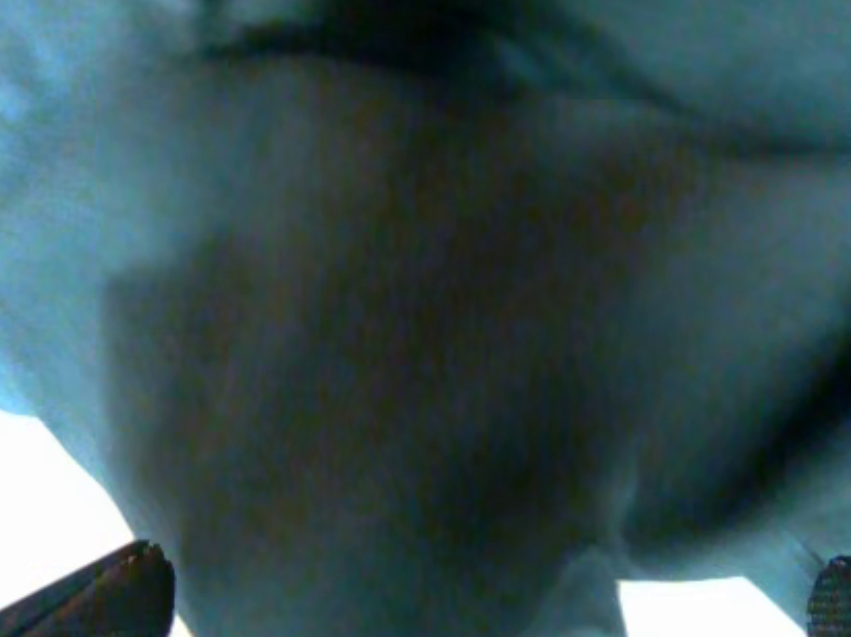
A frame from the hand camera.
sideways offset of the fabric at x=422, y=326 from fingertips:
left 2.1 cm
gripper advance to level with the fabric at x=422, y=326:
10.5 cm
